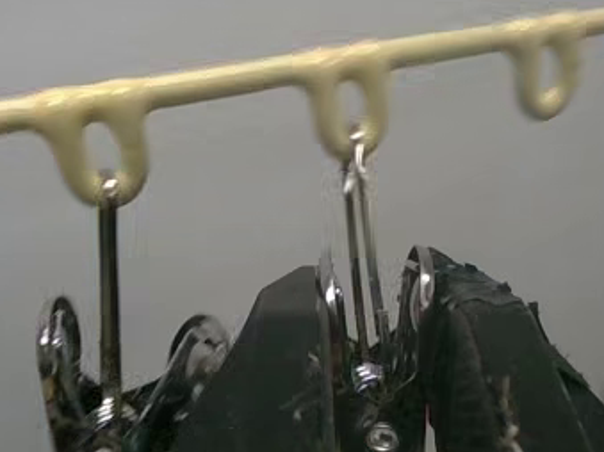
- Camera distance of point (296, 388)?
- 7.1 centimetres
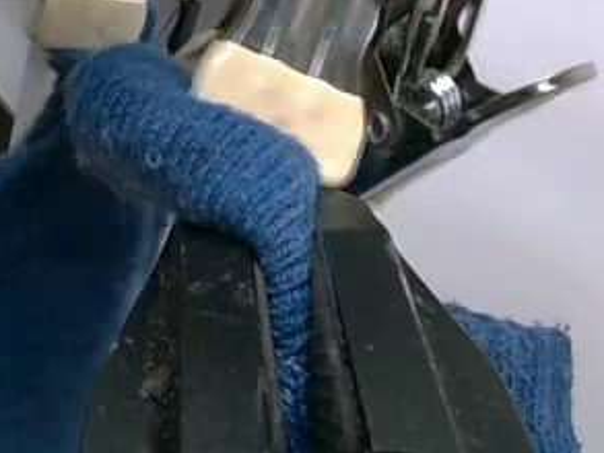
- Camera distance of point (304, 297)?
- 7.7 centimetres
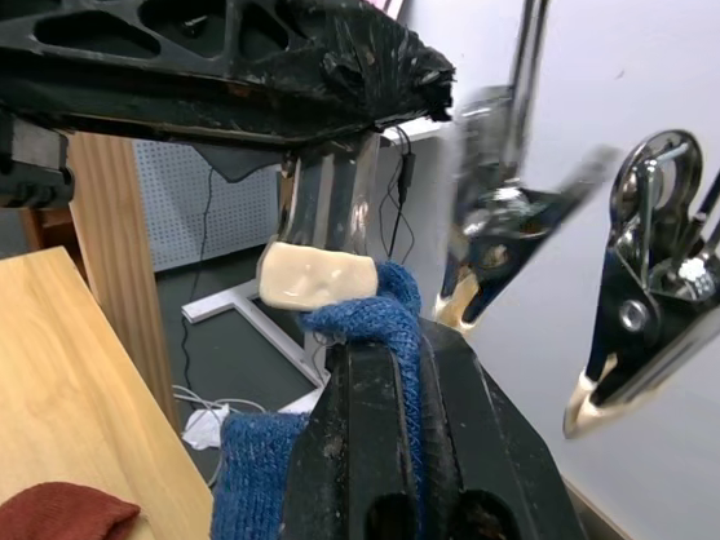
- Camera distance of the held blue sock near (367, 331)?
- 8.6 centimetres
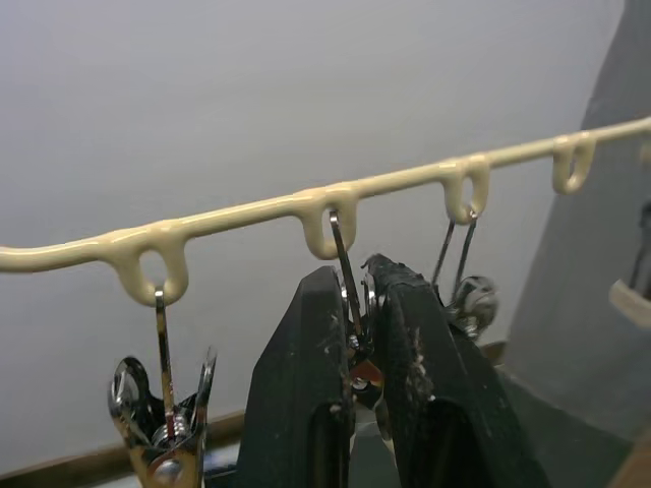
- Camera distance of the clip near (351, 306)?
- 9.2 centimetres
